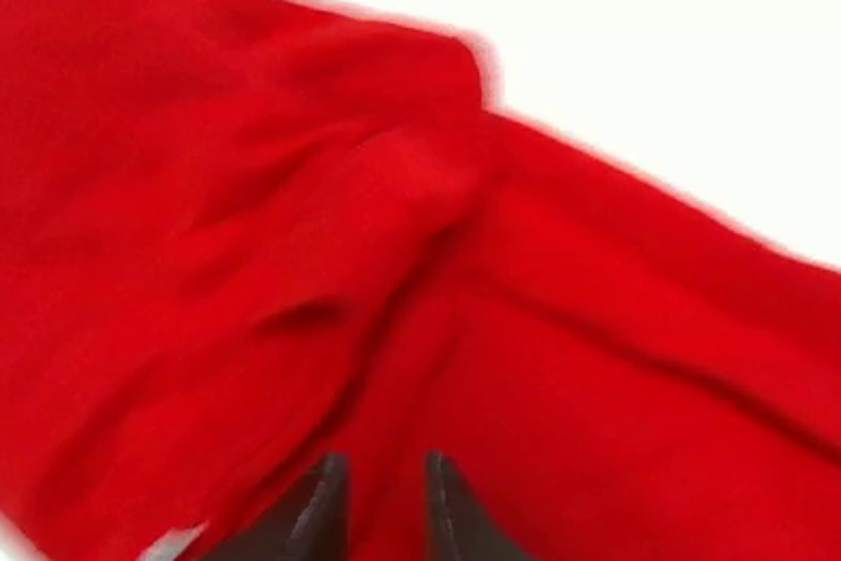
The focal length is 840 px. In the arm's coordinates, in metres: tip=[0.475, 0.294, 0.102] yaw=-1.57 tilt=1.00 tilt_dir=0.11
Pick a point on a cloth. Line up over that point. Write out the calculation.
Cloth: pixel (155, 232)
Going straight down, the gripper lands at: (435, 474)
Gap right in the picture ≈ -0.070 m
Gap up in the picture ≈ 0.060 m
Picture right, in the arm's axes = (cos(yaw), sin(yaw)) = (cos(-1.57), sin(-1.57)) = (0.001, -1.000)
Picture up, in the arm's axes = (-sin(yaw), cos(yaw)) = (1.000, 0.001)
Move = gap right · picture right + gap up · picture up = -0.070 · (0.001, -1.000) + 0.060 · (1.000, 0.001) = (0.060, 0.070) m
Target = tip + move = (0.475, 0.294) + (0.060, 0.070) = (0.535, 0.364) m
Length of the move = √(0.060² + 0.070²) = 0.092 m
Lined up before moving (within 0.02 m)? 0.092 ≥ 0.02, so no
